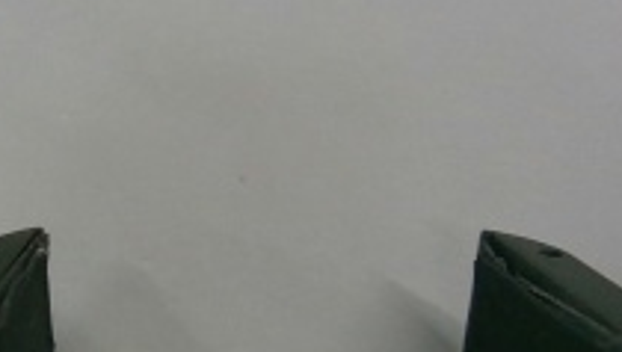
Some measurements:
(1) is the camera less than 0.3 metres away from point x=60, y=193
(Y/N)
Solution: Y
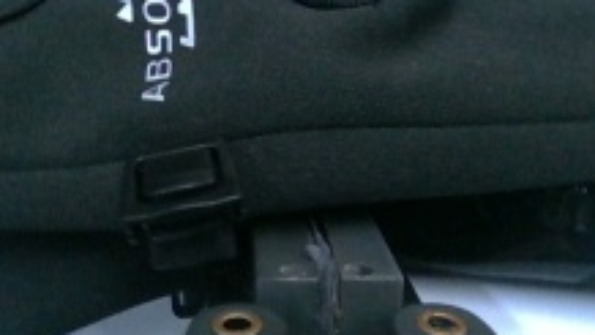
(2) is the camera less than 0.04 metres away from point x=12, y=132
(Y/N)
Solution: N
